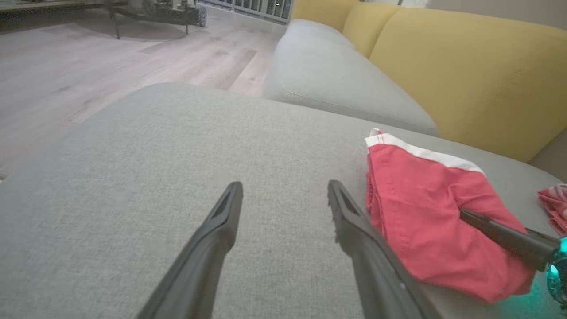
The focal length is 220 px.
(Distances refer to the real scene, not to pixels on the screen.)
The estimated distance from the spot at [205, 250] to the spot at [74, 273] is 15.3 cm.
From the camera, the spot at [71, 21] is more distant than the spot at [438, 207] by 151.0 cm.
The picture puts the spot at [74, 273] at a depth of 14.5 cm.
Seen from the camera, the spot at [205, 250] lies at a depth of 6.9 cm.
